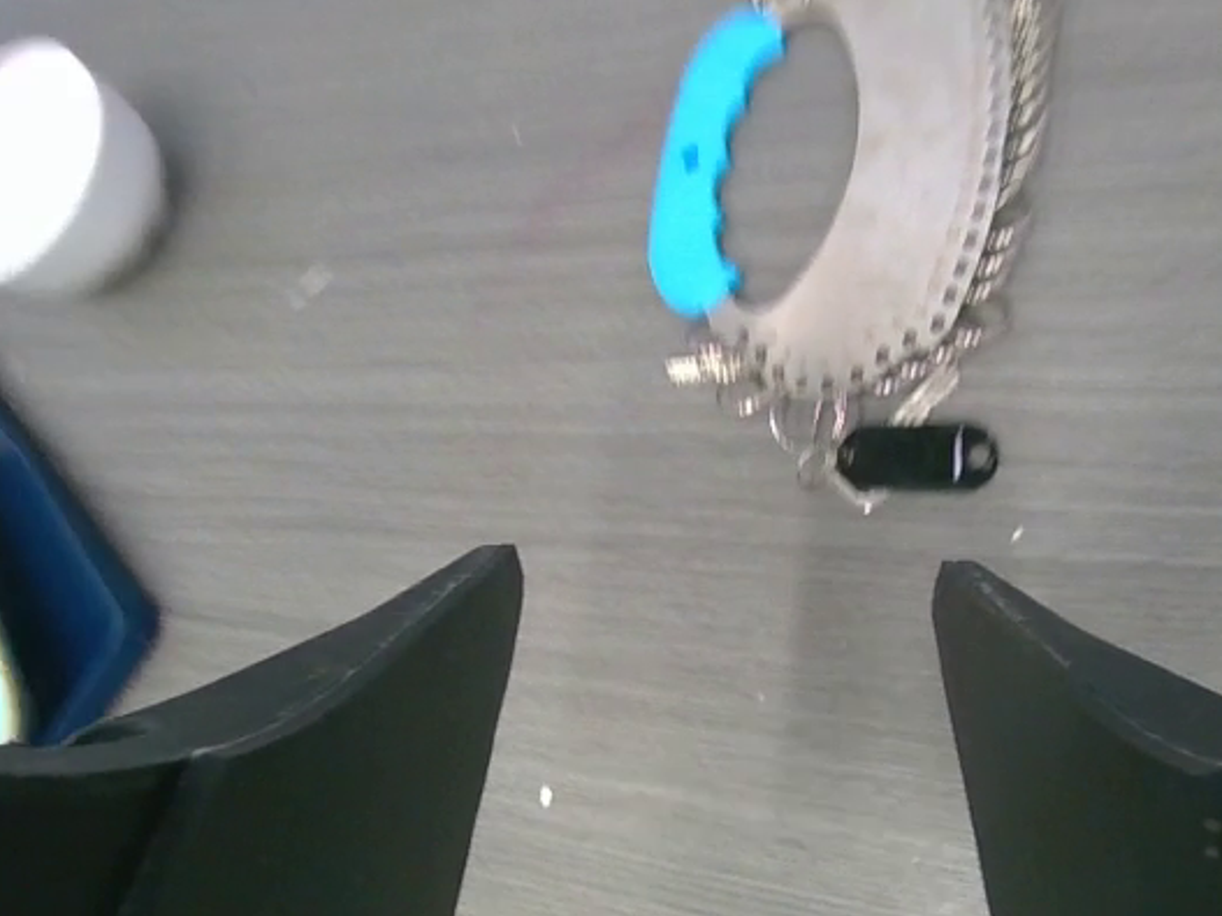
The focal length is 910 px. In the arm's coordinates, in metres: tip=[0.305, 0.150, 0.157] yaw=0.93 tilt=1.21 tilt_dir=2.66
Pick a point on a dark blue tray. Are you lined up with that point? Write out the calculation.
Dark blue tray: at (77, 615)
Spot straight below the gripper: (898, 662)
Gap right in the picture ≈ -0.353 m
Gap up in the picture ≈ 0.028 m
Picture right, in the arm's axes = (cos(yaw), sin(yaw)) = (cos(0.93), sin(0.93)) = (0.598, 0.802)
Picture up, in the arm's axes = (-sin(yaw), cos(yaw)) = (-0.802, 0.598)
Move = gap right · picture right + gap up · picture up = -0.353 · (0.598, 0.802) + 0.028 · (-0.802, 0.598) = (-0.234, -0.266) m
Goal = tip + move = (0.305, 0.150) + (-0.234, -0.266) = (0.071, -0.116) m
Length of the move = √((-0.234)² + (-0.266)²) = 0.354 m
Lined up (within 0.02 m)? 0.354 ≥ 0.02, so no
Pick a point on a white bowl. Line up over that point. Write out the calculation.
White bowl: at (73, 128)
Spot straight below the gripper: (898, 662)
Gap right in the picture ≈ -0.361 m
Gap up in the picture ≈ 0.248 m
Picture right, in the arm's axes = (cos(yaw), sin(yaw)) = (cos(0.93), sin(0.93)) = (0.598, 0.802)
Picture up, in the arm's axes = (-sin(yaw), cos(yaw)) = (-0.802, 0.598)
Move = gap right · picture right + gap up · picture up = -0.361 · (0.598, 0.802) + 0.248 · (-0.802, 0.598) = (-0.415, -0.141) m
Goal = tip + move = (0.305, 0.150) + (-0.415, -0.141) = (-0.110, 0.009) m
Length of the move = √((-0.415)² + (-0.141)²) = 0.438 m
Lined up before moving (within 0.02 m)? 0.438 ≥ 0.02, so no
